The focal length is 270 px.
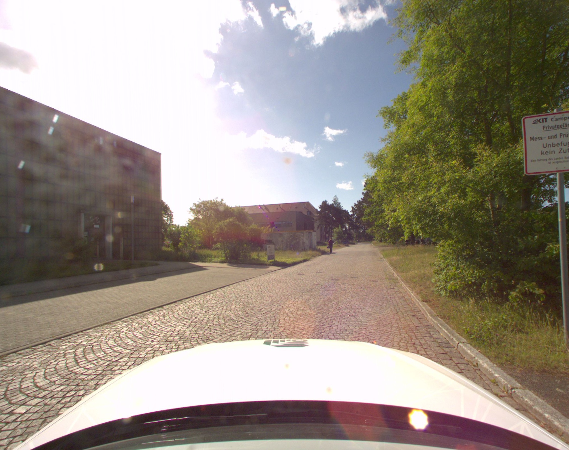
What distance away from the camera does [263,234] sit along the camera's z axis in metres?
33.4

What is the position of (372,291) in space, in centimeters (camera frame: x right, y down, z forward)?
(255, 192, 782)

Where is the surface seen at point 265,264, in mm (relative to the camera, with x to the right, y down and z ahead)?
(-1259, 2486, 17081)

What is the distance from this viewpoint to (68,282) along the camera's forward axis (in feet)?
30.0

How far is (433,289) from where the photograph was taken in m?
6.97

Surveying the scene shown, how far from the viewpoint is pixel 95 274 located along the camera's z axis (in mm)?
11566

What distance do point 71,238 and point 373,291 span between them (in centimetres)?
1712

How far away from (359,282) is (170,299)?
6.14m

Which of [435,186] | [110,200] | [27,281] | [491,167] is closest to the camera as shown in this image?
[491,167]

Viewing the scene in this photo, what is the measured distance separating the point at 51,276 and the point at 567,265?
1586 cm

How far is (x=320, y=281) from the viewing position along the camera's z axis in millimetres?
9610

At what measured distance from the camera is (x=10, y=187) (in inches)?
612

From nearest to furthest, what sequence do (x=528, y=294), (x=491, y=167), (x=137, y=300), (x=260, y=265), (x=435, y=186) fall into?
(x=528, y=294) → (x=491, y=167) → (x=435, y=186) → (x=137, y=300) → (x=260, y=265)

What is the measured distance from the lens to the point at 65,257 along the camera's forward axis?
14752 millimetres

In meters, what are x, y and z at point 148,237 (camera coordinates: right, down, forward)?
(-12.83, 1.15, 25.17)

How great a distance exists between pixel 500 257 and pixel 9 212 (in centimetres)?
2254

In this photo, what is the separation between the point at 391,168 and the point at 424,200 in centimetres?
258

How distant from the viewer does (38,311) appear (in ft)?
18.7

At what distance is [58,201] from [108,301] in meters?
15.8

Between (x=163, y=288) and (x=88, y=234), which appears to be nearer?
(x=163, y=288)

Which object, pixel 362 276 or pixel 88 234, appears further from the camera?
pixel 88 234

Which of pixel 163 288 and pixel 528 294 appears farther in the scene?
pixel 163 288

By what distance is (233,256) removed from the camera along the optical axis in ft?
64.2
